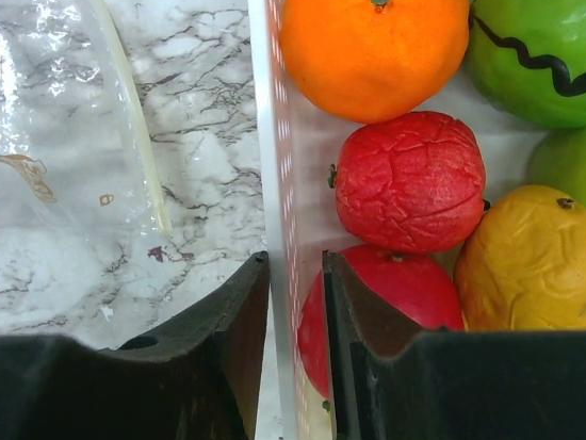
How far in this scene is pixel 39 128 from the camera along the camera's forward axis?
0.722 feet

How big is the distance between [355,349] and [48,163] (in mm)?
214

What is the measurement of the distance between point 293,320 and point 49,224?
0.15 meters

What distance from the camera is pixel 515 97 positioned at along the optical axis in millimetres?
160

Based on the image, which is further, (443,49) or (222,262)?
(222,262)

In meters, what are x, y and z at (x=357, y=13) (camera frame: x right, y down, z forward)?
(0.022, -0.070, 0.139)

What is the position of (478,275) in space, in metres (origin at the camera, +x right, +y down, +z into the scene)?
(0.077, 0.023, 0.169)

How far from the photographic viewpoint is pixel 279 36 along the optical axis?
15.9 centimetres

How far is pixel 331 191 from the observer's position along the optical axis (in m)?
0.23

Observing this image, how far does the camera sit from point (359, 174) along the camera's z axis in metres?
0.17

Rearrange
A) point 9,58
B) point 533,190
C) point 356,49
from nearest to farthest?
point 356,49 → point 533,190 → point 9,58

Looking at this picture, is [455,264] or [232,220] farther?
[232,220]

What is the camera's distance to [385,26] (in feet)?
0.46

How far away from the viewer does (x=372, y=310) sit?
91mm

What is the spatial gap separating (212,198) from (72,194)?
0.07 metres

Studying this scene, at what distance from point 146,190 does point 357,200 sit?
0.12 metres

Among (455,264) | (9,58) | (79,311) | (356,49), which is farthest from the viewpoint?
(79,311)

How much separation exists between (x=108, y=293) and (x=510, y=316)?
20.5 cm

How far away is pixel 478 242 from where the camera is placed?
170 millimetres

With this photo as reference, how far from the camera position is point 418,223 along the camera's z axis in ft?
0.55

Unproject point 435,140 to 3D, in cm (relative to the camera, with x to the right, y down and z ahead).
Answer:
(5.7, -3.2, 16.5)

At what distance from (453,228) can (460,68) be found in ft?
0.30

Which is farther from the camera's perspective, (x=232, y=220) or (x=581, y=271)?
(x=232, y=220)
